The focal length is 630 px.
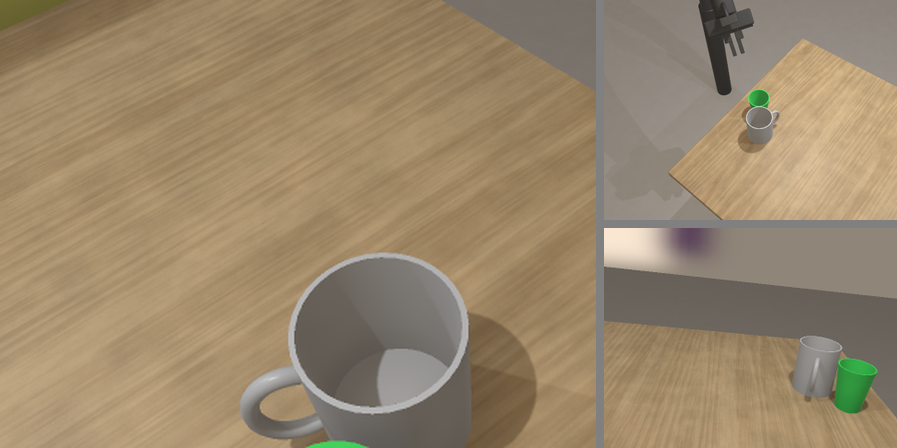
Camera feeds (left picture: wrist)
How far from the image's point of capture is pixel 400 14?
2.110 feet

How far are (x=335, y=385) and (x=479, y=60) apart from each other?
1.116 feet

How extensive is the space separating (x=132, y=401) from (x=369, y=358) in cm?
15.7

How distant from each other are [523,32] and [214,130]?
4.099 ft

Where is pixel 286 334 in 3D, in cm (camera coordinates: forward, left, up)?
(43.3, 0.8, -7.5)

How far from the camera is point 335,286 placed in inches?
13.27

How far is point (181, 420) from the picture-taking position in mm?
411

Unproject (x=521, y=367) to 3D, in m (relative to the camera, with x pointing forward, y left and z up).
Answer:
(0.378, -0.137, -0.088)

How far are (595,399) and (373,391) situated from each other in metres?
0.131

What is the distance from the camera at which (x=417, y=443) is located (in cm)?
30.6

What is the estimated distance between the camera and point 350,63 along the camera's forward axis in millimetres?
608

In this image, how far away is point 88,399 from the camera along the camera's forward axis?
0.437 meters

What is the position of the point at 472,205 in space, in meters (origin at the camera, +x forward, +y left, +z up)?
(0.466, -0.131, 0.014)

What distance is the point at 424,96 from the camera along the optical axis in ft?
1.820

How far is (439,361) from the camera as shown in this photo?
38.9cm

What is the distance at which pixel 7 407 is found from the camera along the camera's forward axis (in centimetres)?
44.8
